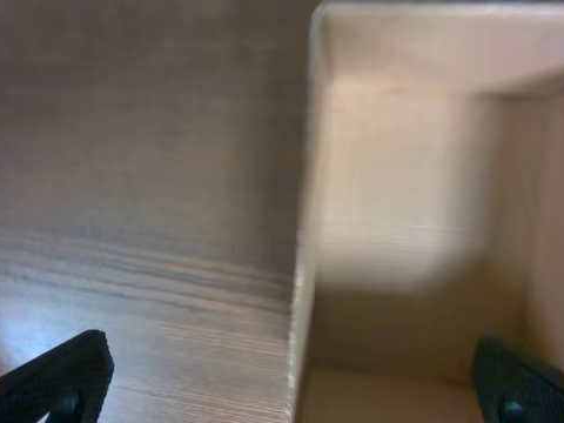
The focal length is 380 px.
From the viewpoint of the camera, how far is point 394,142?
24.0cm

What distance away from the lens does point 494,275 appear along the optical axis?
233 millimetres

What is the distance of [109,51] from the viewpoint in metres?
0.27

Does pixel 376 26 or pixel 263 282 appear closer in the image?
pixel 376 26

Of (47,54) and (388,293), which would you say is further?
(47,54)

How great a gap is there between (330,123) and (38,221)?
228 millimetres

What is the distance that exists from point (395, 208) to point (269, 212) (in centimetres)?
8.2

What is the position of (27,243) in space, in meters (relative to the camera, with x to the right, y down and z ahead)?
(-0.192, 0.024, 0.292)

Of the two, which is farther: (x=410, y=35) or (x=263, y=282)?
(x=263, y=282)

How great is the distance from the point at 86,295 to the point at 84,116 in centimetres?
13.1

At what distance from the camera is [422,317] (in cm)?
24.2

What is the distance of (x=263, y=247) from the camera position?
0.849 ft

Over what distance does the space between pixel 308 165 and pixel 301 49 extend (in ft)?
0.25

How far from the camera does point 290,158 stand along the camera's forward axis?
0.25 metres

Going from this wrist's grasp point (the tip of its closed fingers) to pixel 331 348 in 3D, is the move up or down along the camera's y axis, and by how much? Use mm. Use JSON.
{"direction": "down", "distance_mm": 57}

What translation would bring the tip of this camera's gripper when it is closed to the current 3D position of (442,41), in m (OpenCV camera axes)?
(0.067, -0.108, 0.068)

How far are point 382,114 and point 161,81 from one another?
153 millimetres

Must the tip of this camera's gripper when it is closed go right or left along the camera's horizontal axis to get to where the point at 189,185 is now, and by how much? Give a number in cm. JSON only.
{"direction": "left", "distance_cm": 6.6}

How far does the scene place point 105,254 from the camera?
0.28 m

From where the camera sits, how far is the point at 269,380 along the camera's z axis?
0.861ft

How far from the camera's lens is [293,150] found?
252 millimetres

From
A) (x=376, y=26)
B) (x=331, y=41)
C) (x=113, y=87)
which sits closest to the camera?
(x=376, y=26)

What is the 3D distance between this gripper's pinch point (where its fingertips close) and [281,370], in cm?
18.2

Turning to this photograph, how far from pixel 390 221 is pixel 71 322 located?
9.61 inches

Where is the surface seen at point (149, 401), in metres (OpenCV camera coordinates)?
(-0.096, 0.138, 0.280)

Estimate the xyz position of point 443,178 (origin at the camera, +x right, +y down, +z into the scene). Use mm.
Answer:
(101, -21, 236)

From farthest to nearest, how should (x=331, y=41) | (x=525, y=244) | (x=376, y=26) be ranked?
(x=525, y=244)
(x=331, y=41)
(x=376, y=26)
